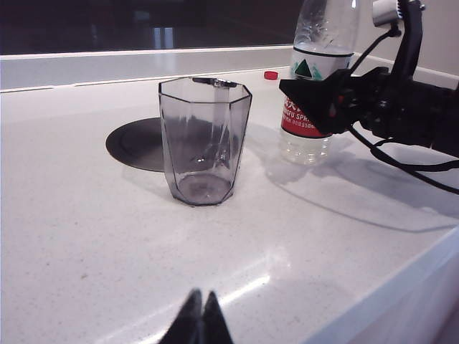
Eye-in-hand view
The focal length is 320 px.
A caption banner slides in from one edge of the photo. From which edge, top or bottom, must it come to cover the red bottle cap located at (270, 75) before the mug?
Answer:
top
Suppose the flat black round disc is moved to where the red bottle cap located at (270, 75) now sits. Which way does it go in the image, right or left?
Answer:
right
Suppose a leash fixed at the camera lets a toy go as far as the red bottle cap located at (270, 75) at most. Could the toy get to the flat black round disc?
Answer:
yes
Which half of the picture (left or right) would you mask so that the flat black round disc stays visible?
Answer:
right
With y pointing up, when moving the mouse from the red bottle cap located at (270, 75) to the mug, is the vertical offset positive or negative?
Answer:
negative
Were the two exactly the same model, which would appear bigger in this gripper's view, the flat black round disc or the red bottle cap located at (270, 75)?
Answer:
the flat black round disc
